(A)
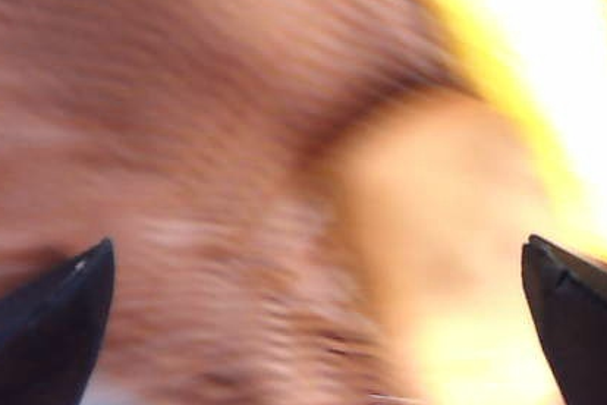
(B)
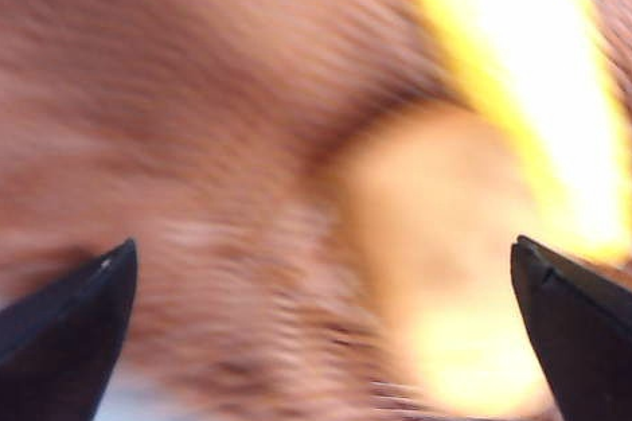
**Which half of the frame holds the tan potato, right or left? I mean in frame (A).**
right

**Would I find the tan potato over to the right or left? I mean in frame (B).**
right

